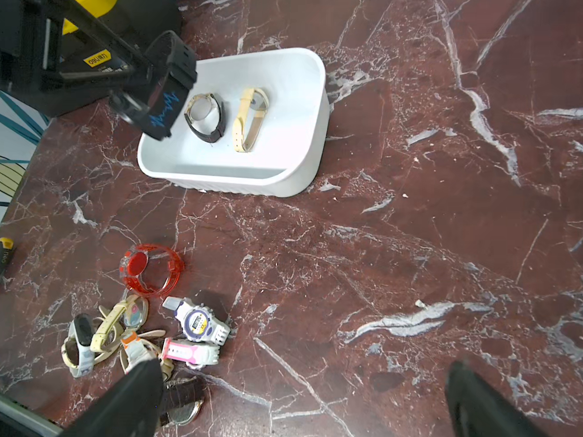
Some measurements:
Based on this photo, does the black plastic-banded watch near (174,94) appear right of the end effector? True or false? -> false
Which horizontal side of the robot's hand does the shallow white plastic storage box near (248,183) occupy in the photo? -> left
As seen in this image, should the gripper go up or down to move toward the black plastic-banded watch near (174,94)? -> up
Does 4 inches of forward motion undershoot the black plastic-banded watch near (174,94), in terms of where the gripper's fingertips end up? True or false? -> true
Would a 12 inches advance along the gripper axis leave the fingertips short of the level of the shallow white plastic storage box near (248,183)? True or false? -> false
